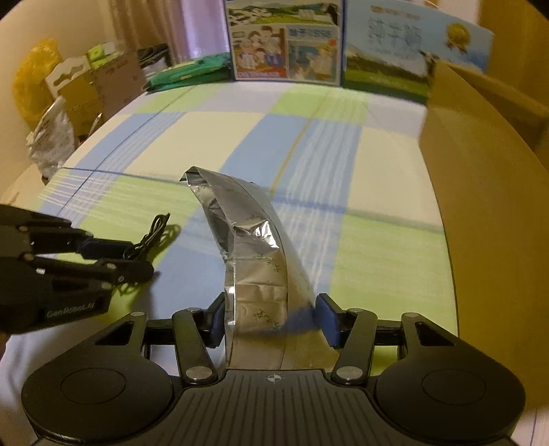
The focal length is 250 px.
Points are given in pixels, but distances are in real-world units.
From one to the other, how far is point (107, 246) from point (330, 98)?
0.399m

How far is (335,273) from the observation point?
198mm

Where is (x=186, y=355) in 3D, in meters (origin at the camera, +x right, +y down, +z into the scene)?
(-0.025, 0.034, 0.065)

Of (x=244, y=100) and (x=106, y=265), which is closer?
(x=106, y=265)

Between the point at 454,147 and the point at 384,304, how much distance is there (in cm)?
16.2

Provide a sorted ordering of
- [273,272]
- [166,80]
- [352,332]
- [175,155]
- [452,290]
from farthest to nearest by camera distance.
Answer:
[166,80]
[175,155]
[452,290]
[273,272]
[352,332]

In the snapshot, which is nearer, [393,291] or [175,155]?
[393,291]

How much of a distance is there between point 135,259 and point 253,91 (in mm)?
384

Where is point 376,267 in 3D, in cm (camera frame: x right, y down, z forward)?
(8.4, 2.5, 19.7)

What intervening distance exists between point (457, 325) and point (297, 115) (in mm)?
341

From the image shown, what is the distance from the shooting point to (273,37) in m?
0.373

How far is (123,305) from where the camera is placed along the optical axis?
187 millimetres

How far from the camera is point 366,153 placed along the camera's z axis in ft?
0.949

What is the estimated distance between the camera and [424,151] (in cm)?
27.6

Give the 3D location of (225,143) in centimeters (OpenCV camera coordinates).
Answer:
(-6.3, -12.3, 32.0)

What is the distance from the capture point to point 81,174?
320 millimetres

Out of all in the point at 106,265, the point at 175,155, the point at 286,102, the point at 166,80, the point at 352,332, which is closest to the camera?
the point at 352,332

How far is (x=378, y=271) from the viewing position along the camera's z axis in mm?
195

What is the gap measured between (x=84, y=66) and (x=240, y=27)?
1.277 m

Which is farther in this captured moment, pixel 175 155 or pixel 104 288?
pixel 175 155

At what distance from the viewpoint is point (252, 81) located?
1.520 ft

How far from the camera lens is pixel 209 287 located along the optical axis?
0.643 feet

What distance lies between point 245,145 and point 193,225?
0.136 metres
